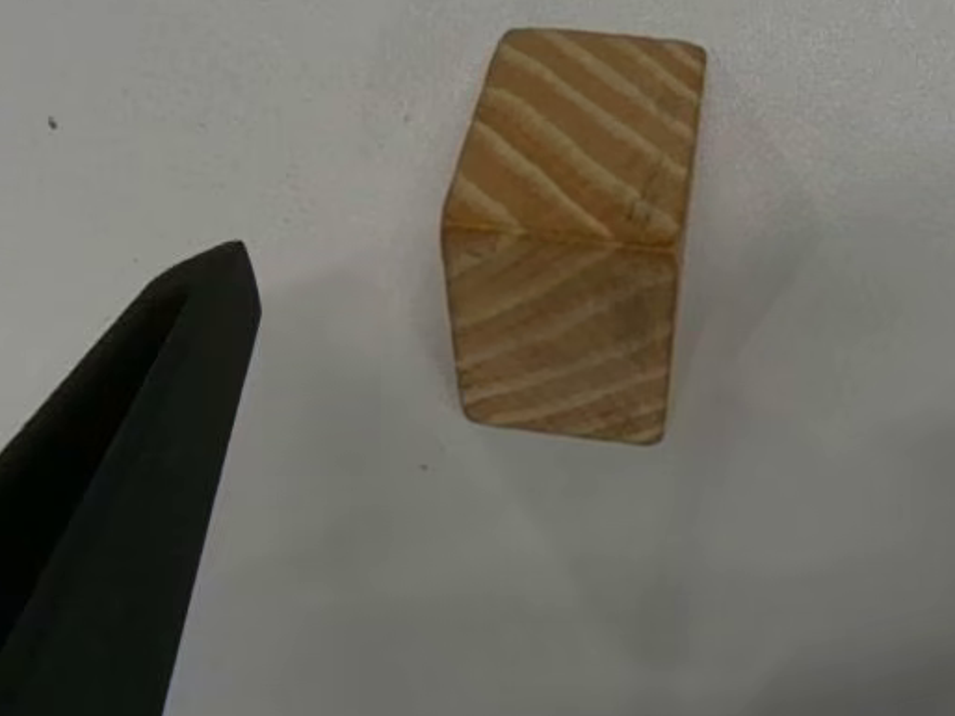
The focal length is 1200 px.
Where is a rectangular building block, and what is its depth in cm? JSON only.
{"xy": [573, 175], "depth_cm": 12.7}
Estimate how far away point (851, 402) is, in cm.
14.5
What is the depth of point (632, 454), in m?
0.148
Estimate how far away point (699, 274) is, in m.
0.146
